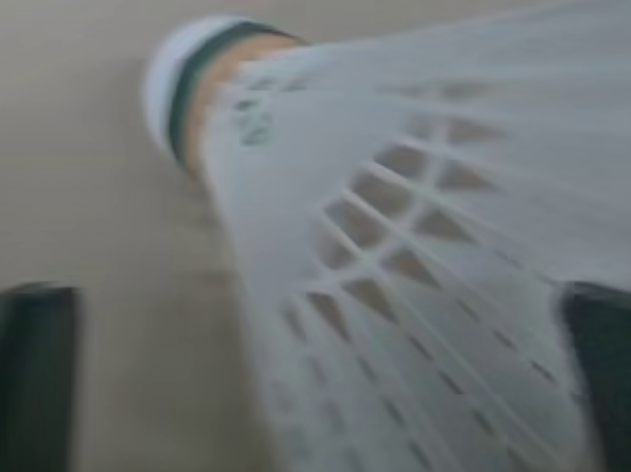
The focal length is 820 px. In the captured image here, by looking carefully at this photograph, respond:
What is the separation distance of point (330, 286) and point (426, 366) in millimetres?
18

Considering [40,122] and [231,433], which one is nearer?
[231,433]

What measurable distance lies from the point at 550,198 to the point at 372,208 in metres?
0.03

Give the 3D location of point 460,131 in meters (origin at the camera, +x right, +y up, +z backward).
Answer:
(0.022, 0.016, -0.131)

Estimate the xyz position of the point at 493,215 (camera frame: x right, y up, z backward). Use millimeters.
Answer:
(25, 3, -122)

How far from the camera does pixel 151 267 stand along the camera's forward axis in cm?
13.6

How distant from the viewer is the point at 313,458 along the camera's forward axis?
10.9cm

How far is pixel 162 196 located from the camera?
0.15m

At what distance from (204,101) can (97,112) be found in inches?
1.19

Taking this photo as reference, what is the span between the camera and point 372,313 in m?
0.12

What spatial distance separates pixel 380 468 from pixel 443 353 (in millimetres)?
17

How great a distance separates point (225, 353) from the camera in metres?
0.12

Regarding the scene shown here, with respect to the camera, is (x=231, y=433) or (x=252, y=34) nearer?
(x=231, y=433)

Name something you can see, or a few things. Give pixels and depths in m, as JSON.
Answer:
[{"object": "shuttlecock", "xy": [447, 250], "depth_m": 0.119}]

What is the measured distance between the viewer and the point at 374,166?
0.420ft

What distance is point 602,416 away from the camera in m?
0.09

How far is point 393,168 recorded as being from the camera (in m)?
0.13
